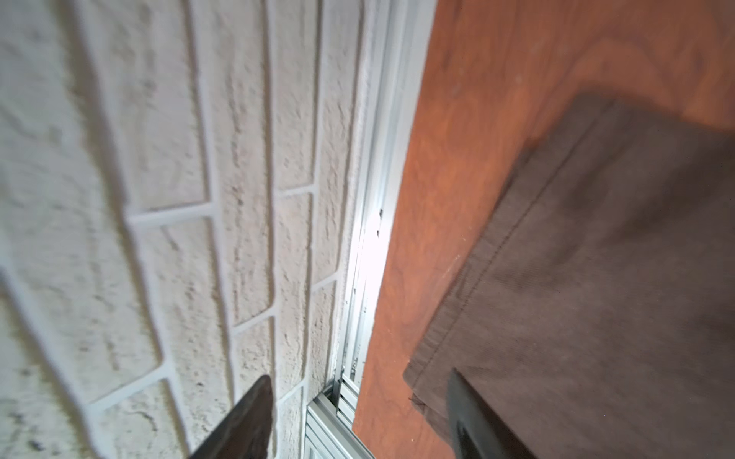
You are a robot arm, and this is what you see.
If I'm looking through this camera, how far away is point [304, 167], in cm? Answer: 23.0
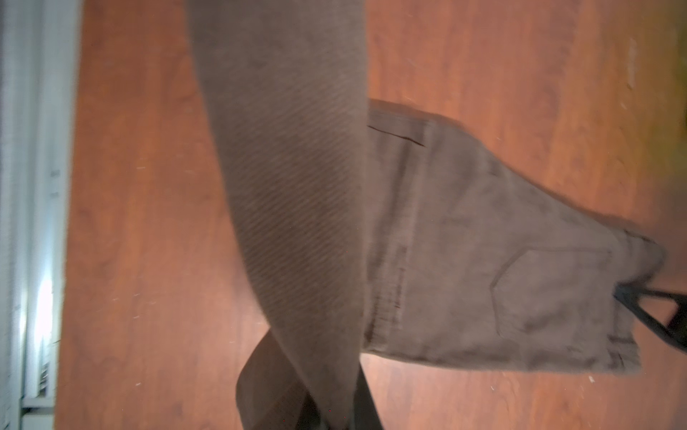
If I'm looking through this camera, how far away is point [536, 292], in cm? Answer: 33.5
